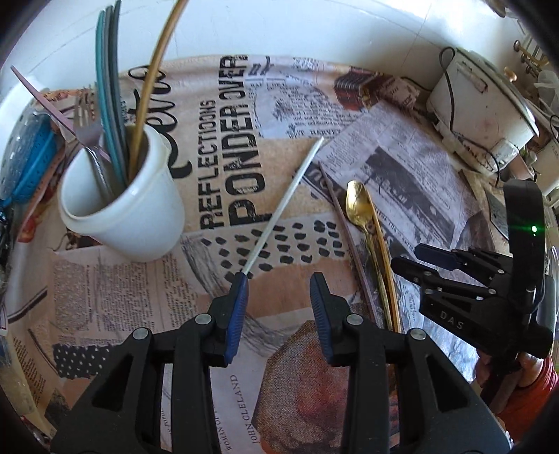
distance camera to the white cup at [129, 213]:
102 mm.
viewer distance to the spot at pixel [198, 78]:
265 mm.
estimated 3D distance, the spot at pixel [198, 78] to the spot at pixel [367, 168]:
289 mm.
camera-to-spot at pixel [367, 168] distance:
250 mm.
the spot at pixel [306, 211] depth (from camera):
213 mm.
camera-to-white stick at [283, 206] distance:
209 mm.
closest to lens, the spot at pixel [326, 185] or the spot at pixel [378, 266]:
The spot at pixel [378, 266].
